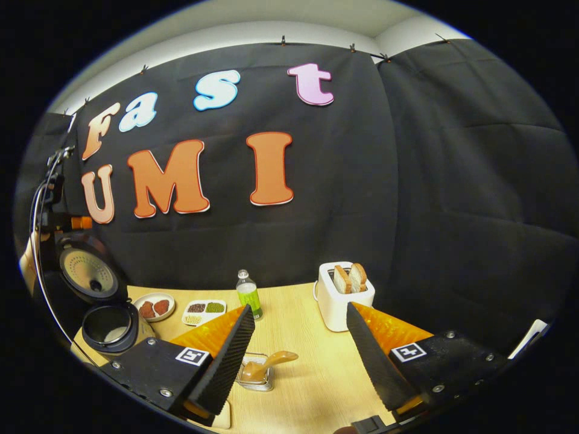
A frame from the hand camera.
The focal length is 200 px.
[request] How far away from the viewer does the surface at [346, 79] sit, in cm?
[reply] 61.3 centimetres
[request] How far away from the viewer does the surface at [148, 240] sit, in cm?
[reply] 65.1 centimetres
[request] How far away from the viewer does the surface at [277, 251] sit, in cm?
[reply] 74.5 centimetres
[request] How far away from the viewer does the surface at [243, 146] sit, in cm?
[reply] 63.7 centimetres
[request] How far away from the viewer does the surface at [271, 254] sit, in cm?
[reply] 74.5 centimetres
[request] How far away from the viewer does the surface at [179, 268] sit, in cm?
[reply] 70.2 centimetres
